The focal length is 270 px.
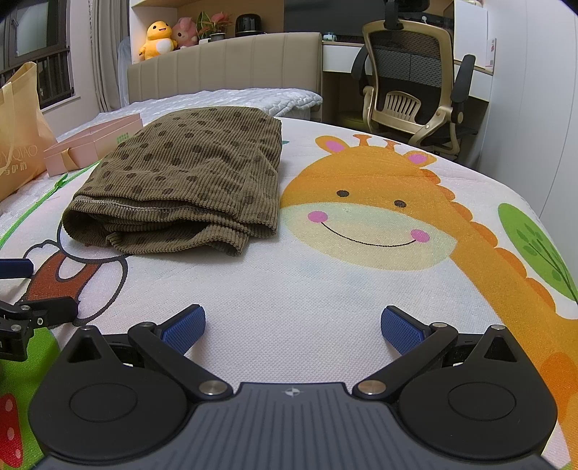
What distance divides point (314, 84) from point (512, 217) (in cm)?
127.7

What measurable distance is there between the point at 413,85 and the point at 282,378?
130.8 cm

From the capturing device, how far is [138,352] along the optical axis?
7.2 cm

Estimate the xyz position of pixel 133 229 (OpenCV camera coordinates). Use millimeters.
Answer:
(-135, -13, 200)

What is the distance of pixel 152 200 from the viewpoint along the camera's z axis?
194mm

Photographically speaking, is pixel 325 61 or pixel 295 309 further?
pixel 325 61

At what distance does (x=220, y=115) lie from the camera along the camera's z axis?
11.38 inches

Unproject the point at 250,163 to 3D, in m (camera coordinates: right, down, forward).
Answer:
(-0.042, -0.082, 0.258)

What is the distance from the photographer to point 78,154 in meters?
0.40

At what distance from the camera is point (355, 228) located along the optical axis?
0.22 meters

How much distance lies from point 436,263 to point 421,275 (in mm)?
21

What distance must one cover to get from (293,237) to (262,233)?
25mm

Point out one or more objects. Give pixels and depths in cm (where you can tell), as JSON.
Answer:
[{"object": "paper bag", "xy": [22, 134]}, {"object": "garment", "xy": [188, 170], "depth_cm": 22.1}, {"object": "box", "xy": [94, 145], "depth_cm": 39.9}]

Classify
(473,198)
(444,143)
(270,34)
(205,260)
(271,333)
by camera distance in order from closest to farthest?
1. (271,333)
2. (205,260)
3. (473,198)
4. (444,143)
5. (270,34)

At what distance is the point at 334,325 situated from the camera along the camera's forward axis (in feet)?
0.49

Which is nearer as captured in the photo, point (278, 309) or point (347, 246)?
point (278, 309)

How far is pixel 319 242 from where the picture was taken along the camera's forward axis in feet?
0.68

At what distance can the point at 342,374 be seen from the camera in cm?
12.4
